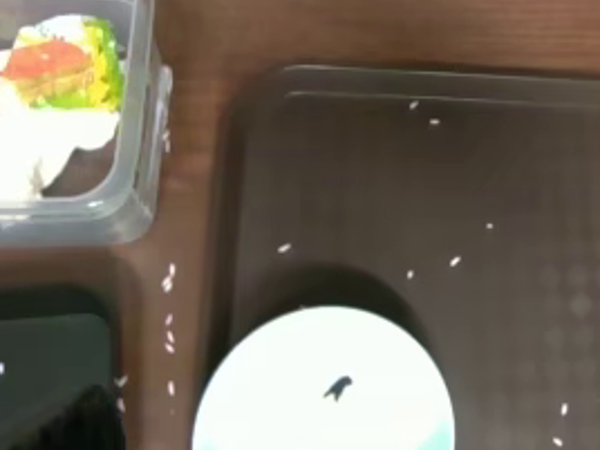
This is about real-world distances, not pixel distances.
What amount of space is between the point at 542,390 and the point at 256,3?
29.5 centimetres

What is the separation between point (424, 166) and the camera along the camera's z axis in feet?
1.43

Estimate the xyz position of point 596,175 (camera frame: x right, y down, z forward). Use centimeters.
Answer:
(18.4, -3.0, 42.8)

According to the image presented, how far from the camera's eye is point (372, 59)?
1.503 ft

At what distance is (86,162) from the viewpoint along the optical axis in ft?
1.42

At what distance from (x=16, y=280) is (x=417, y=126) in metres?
0.23

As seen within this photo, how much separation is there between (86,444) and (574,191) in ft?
1.26

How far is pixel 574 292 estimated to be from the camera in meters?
0.41

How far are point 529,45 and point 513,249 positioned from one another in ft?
0.46

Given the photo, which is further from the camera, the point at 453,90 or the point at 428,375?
the point at 453,90

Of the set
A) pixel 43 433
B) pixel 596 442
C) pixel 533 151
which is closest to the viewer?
pixel 43 433

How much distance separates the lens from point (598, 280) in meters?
0.41

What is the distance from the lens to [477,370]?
40.1 cm

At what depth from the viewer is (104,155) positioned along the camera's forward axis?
1.428 ft

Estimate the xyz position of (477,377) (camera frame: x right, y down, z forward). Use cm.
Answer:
(9.9, 8.5, 40.0)

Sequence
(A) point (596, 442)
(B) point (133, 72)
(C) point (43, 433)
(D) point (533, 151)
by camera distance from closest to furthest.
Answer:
(C) point (43, 433) < (B) point (133, 72) < (A) point (596, 442) < (D) point (533, 151)

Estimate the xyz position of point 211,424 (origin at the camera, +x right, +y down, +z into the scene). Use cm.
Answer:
(-3.8, 9.2, 36.6)

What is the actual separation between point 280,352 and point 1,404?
5.50 inches

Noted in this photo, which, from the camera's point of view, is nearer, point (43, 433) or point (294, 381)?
point (43, 433)

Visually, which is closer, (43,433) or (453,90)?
(43,433)

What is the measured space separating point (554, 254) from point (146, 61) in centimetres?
24.7

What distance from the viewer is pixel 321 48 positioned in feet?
1.51

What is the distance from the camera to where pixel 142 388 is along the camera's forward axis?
41.1cm
